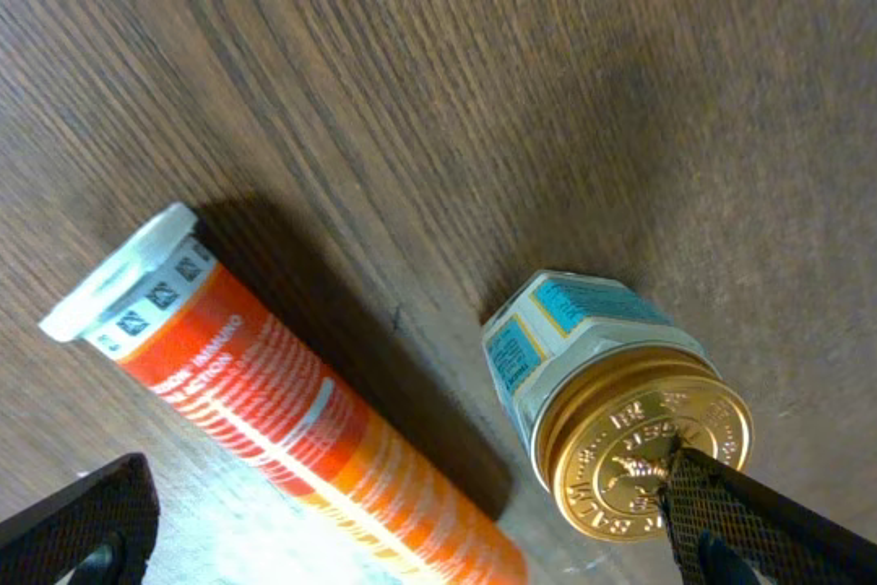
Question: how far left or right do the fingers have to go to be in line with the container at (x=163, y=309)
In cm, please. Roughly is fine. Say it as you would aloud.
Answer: left: five centimetres

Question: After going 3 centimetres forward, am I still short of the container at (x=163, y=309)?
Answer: no

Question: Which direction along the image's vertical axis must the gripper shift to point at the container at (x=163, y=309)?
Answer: up

